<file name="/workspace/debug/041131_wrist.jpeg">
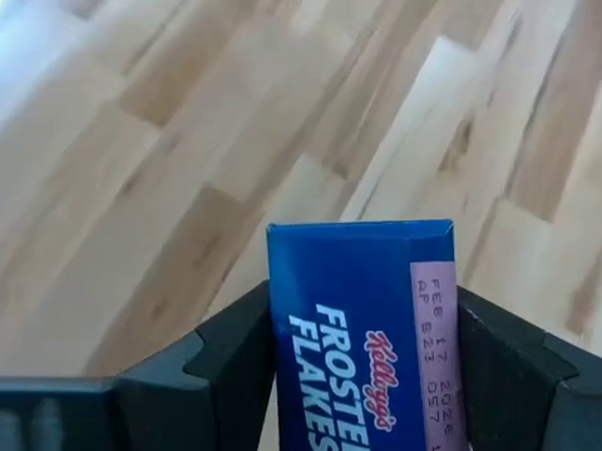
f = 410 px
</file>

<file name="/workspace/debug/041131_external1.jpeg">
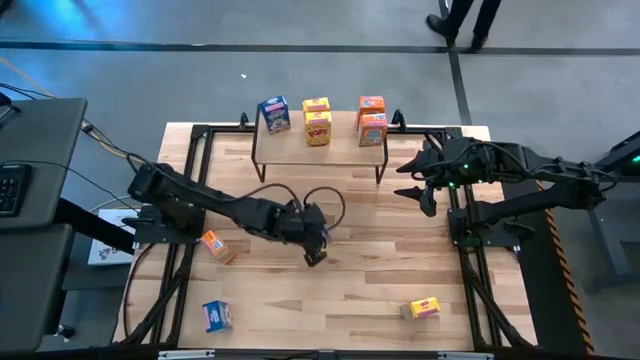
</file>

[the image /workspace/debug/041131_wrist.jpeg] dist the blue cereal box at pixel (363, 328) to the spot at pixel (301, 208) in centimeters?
Just about 19.3 centimeters.
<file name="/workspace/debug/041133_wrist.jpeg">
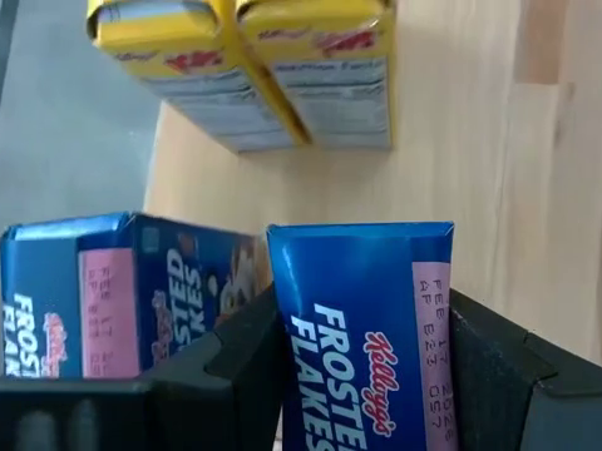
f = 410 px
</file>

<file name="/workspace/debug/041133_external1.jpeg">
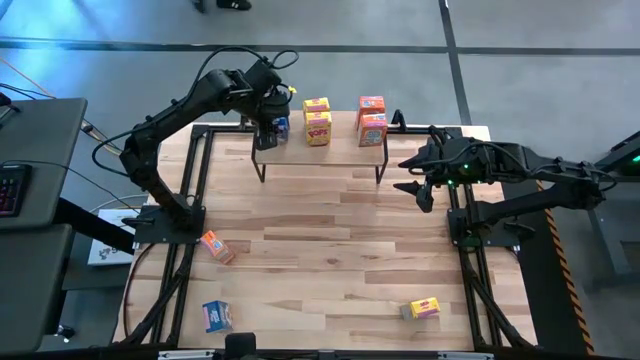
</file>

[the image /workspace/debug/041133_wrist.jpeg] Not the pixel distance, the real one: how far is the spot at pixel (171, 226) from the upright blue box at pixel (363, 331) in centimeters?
It's about 6.5 centimeters.
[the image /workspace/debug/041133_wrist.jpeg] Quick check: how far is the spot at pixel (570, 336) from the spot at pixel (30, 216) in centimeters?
They're about 162.4 centimeters apart.
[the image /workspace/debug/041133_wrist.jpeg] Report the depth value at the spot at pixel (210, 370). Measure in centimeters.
About 6.1 centimeters.
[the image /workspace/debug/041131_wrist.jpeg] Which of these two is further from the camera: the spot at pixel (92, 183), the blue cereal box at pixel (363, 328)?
The spot at pixel (92, 183) is further away.
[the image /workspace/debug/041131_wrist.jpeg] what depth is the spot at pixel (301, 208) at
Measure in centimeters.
26.9 centimeters, roughly.
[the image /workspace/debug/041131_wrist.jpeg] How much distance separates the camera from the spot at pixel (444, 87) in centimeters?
The spot at pixel (444, 87) sits about 29.9 centimeters away.
